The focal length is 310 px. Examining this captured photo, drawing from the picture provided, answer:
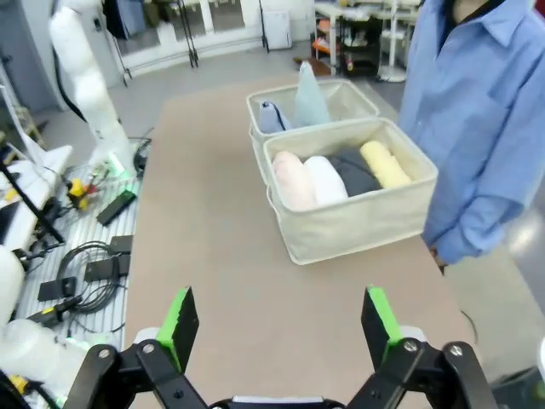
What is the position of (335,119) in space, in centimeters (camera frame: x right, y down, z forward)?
(17.6, -26.6, 85.6)

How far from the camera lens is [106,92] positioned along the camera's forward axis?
884 millimetres

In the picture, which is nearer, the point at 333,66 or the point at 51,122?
the point at 333,66

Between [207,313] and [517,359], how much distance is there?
5.144 feet

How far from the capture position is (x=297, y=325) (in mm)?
491

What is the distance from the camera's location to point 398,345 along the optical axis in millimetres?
93

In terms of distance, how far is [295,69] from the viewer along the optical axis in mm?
3348

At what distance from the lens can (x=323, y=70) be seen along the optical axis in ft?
10.561

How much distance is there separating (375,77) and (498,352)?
2905 mm

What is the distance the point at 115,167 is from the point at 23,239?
0.438 metres

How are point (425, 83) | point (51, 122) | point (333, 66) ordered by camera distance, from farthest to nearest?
point (51, 122) > point (333, 66) > point (425, 83)

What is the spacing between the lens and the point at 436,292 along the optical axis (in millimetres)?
493

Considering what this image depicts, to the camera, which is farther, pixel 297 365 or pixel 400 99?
pixel 400 99

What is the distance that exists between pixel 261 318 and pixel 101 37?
177.82 inches

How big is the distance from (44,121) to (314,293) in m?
4.906

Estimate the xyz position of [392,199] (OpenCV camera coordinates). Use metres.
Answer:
(0.196, -0.020, 0.489)

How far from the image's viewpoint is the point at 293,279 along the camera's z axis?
54.9cm

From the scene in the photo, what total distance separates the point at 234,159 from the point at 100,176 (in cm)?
57.1

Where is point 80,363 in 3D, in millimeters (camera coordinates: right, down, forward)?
(-403, 315, 500)

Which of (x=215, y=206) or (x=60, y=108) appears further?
(x=60, y=108)

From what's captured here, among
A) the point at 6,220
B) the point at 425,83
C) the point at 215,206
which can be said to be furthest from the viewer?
the point at 6,220

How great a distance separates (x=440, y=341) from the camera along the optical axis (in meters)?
0.432

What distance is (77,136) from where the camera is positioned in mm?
3027
